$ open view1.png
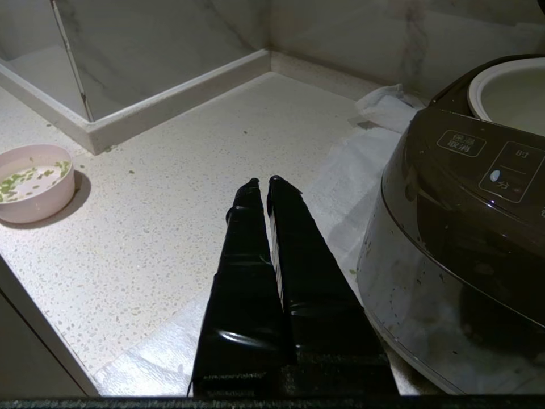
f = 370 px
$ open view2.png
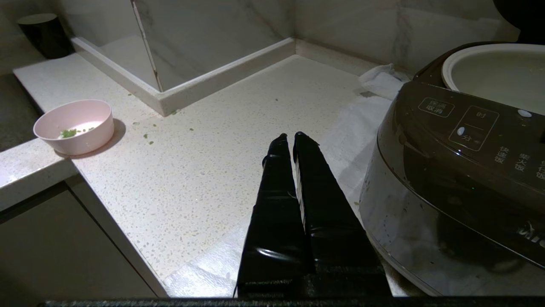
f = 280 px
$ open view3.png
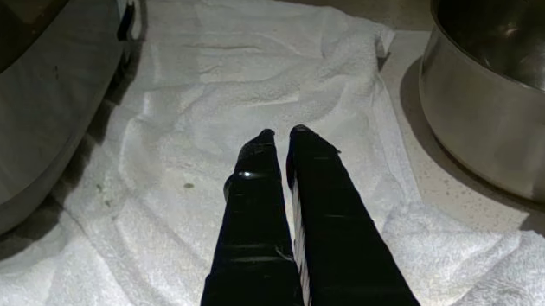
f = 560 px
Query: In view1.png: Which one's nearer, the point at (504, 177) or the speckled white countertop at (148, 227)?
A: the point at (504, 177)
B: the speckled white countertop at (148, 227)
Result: A
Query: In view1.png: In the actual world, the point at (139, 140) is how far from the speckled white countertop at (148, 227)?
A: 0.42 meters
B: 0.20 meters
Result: B
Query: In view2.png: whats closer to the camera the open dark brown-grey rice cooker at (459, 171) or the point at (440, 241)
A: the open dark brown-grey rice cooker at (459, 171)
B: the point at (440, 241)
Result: A
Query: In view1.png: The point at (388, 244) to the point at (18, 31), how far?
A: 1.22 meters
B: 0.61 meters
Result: B
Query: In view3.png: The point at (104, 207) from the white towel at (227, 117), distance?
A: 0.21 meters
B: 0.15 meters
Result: B
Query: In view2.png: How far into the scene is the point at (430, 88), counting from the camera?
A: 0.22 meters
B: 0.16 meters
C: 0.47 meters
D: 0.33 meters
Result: A
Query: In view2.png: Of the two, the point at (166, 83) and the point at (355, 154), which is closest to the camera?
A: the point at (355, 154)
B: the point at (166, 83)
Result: A
